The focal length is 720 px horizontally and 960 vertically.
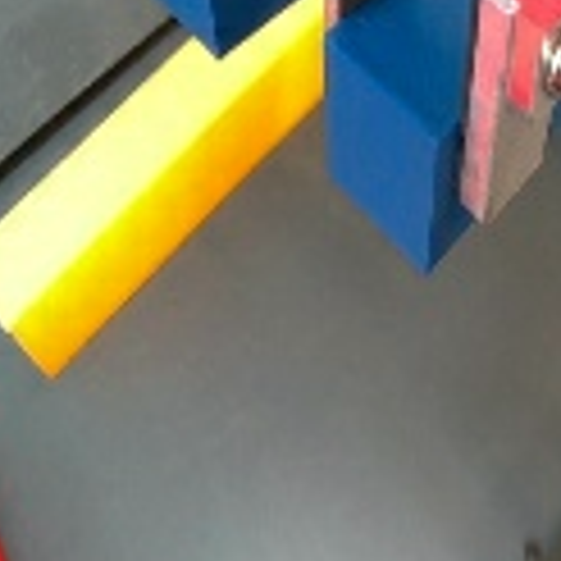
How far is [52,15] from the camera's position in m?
0.37

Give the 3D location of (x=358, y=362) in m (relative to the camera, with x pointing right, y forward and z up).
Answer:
(0.032, 0.291, -0.025)

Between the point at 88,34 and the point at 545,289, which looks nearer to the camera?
the point at 545,289

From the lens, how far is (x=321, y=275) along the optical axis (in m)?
0.31

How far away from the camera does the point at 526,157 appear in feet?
0.43

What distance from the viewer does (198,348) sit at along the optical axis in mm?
312

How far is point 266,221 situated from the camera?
0.33m

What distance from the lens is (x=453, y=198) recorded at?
13.9cm

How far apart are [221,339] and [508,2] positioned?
0.22 metres

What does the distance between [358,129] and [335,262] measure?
168 millimetres

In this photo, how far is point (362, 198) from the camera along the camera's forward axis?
0.15m

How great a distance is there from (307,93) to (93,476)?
156mm

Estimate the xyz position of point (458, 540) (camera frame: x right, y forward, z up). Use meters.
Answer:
(0.065, 0.255, -0.071)

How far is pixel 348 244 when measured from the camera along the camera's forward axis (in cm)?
31.3

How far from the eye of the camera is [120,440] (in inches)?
12.03

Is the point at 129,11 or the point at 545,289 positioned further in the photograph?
the point at 129,11

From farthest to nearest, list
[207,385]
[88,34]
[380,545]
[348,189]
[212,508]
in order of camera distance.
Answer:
[88,34], [207,385], [212,508], [380,545], [348,189]

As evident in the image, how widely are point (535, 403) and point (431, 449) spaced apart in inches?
1.68

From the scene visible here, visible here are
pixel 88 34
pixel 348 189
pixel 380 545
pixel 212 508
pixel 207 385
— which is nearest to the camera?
pixel 348 189

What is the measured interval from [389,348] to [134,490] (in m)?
0.11

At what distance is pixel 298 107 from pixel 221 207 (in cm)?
5.0

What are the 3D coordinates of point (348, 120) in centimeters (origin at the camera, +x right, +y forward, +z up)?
(1.4, 14.6, 2.5)

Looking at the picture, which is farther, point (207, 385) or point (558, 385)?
point (207, 385)
